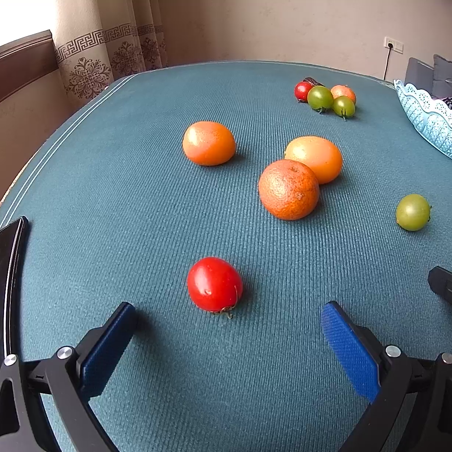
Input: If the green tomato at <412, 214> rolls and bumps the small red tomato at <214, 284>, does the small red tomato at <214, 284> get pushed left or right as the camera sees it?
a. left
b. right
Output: a. left
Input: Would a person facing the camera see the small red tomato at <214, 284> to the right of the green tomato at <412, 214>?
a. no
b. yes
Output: b. yes
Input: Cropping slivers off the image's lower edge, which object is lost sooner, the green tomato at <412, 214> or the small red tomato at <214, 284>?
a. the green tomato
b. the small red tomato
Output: b. the small red tomato
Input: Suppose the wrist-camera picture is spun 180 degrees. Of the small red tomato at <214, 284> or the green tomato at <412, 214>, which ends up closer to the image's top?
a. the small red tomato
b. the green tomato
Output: a. the small red tomato
